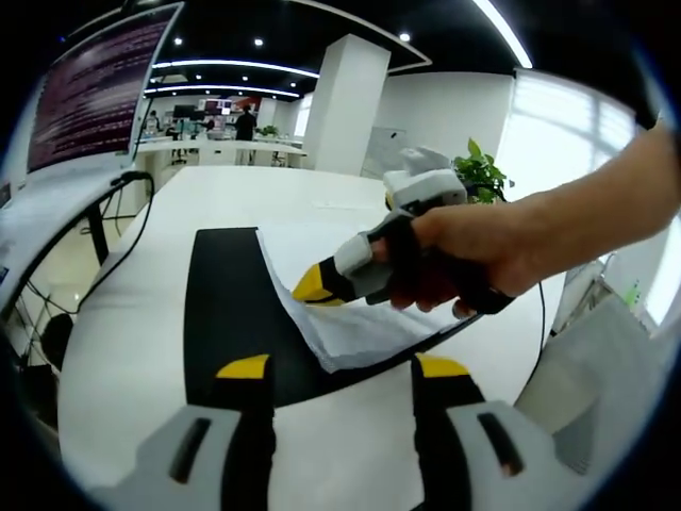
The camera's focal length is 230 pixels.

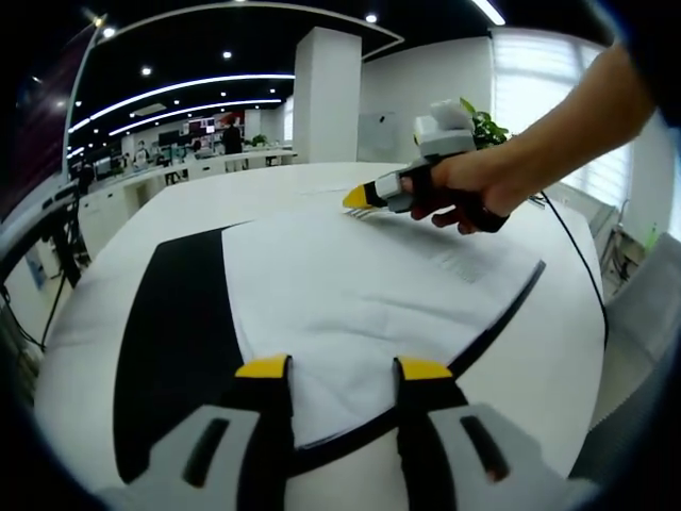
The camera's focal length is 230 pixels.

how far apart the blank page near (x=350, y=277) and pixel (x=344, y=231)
9.6 cm
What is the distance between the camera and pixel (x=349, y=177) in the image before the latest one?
115.9 cm
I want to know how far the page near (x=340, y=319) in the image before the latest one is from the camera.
23.2 cm
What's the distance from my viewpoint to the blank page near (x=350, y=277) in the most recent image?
19.3 cm
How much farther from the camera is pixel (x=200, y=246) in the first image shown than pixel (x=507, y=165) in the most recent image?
15.1 cm
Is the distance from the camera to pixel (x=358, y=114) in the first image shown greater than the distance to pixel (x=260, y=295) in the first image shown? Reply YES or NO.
YES
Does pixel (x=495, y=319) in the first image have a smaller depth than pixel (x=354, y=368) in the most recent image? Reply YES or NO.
NO
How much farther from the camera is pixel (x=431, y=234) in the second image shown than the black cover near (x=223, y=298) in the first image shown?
5.1 cm
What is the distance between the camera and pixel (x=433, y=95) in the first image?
254.3 cm
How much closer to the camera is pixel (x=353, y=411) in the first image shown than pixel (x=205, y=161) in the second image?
160.7 cm
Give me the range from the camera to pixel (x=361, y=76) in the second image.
318.5 cm
